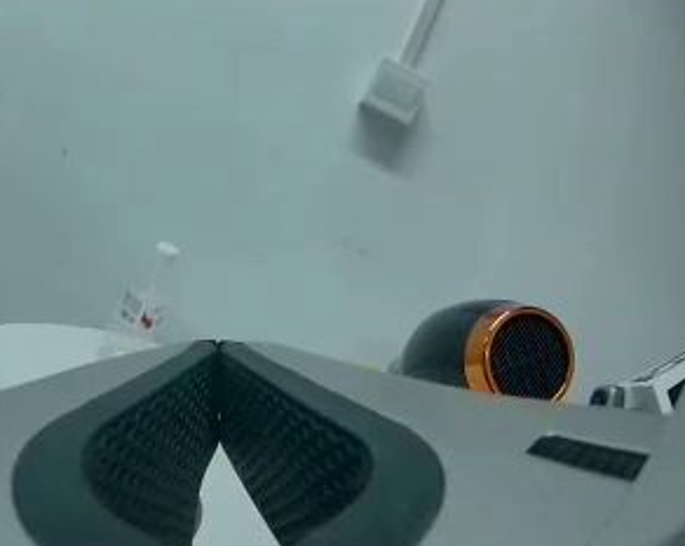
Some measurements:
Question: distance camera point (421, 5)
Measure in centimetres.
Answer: 52.3 cm or so.

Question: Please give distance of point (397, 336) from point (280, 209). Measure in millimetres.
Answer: Best guess: 335 mm.

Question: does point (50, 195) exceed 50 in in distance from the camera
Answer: no

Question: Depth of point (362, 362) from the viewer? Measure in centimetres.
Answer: Maybe 73.8 cm.

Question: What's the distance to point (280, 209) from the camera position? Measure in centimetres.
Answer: About 60.8 cm.

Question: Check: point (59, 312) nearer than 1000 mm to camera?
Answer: yes

